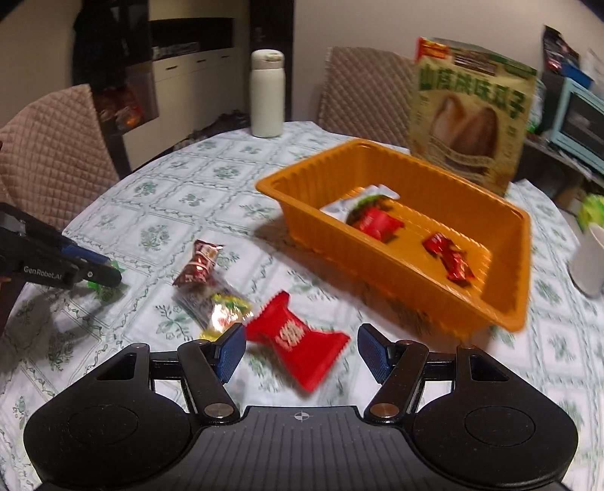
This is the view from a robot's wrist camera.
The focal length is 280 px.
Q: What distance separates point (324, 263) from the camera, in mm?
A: 292 mm
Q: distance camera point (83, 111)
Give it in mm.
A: 623 mm
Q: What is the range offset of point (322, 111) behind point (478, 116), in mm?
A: 747 mm
